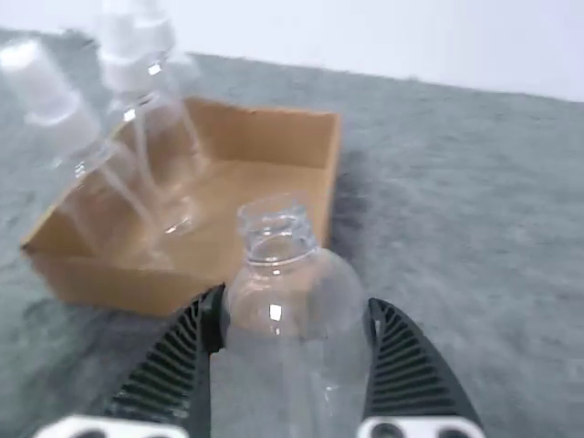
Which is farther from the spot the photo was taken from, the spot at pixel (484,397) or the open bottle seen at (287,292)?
the spot at pixel (484,397)

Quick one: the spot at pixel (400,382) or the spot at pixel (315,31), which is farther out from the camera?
the spot at pixel (315,31)

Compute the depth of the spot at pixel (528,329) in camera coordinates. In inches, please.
8.4 inches

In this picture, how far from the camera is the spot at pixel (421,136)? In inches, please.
12.3 inches

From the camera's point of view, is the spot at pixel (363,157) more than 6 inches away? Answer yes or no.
yes

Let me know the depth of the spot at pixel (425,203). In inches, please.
10.6 inches

